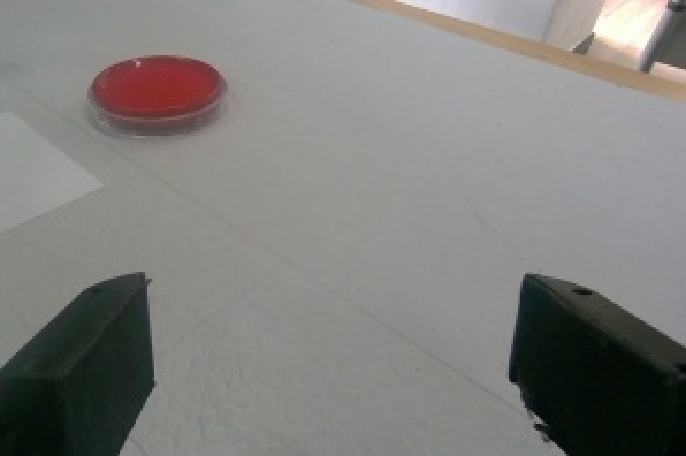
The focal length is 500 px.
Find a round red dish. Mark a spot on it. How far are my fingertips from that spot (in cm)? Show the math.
Where the fingertips would meet: pixel (326, 305), depth ≈ 11.2 cm
Round red dish: pixel (157, 93), depth ≈ 28.9 cm
Forward = object depth − fingertip depth = 28.9 − 11.2 = 17.7 cm
Right of the fingertips ≈ -8.4 cm
Down from the fingertips ≈ -11.2 cm
Straight-line distance = √(forward² + right² + down²) = √(17.7² + (-8.4)² + (-11.2)²) = 22.6 cm
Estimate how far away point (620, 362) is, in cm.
7.1
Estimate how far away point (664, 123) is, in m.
0.310
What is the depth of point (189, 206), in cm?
23.5
